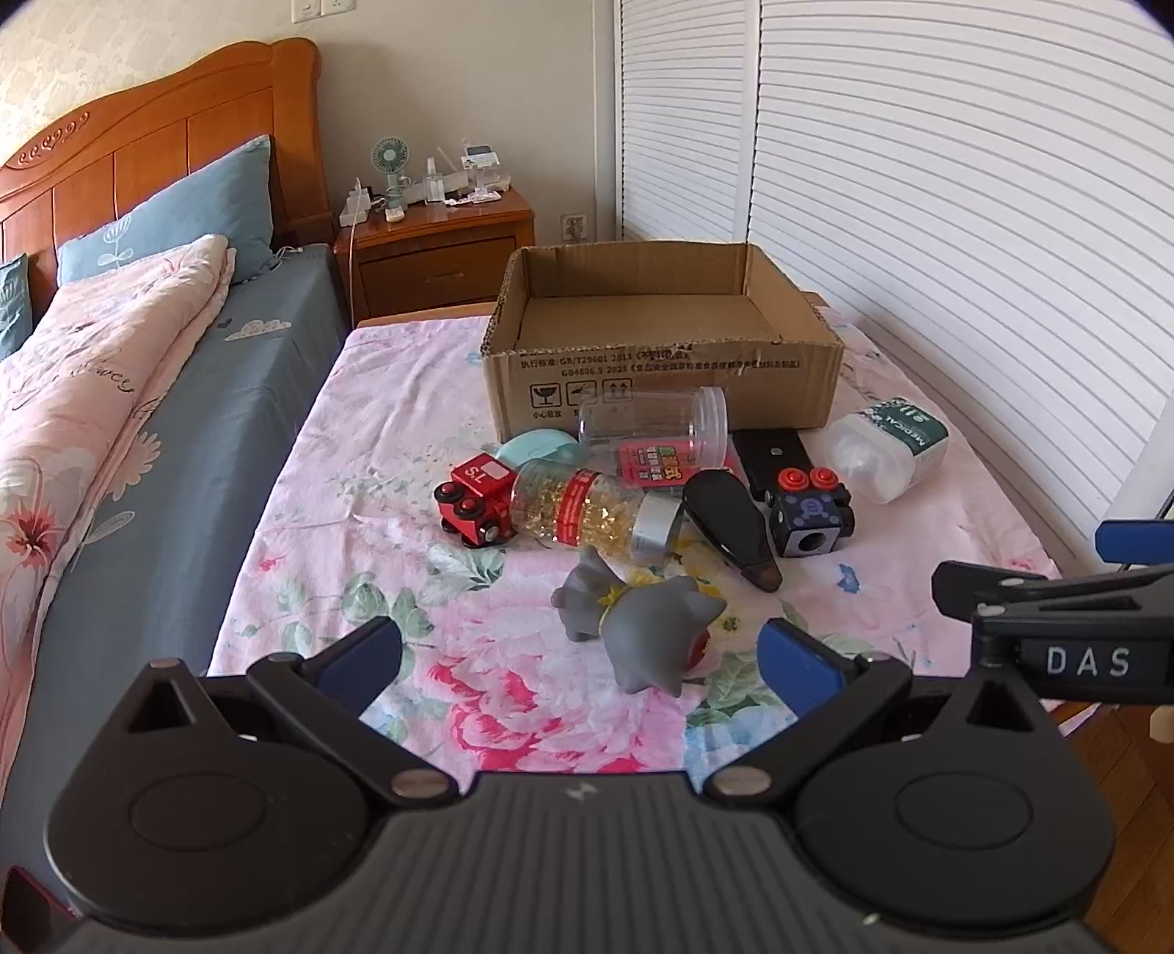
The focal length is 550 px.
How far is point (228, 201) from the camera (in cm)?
92.2
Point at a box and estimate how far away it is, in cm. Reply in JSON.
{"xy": [609, 319], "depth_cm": 51.5}
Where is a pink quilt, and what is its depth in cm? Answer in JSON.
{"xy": [491, 687], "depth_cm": 25.7}
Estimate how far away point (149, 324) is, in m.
0.664
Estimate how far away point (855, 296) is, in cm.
65.6
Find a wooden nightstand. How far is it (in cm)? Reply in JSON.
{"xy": [442, 256], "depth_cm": 116.3}
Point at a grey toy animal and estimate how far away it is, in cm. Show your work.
Position in the image: (650, 627)
Opposite edges: (563, 584), (691, 652)
Span in pixels = sqrt((691 - 563)^2 + (652 - 584)^2) = 145 px
Real span ≈ 6.6 cm
Distance = focal length * real span / span in pixels = 550 * 6.6 / 145 = 25.0 cm
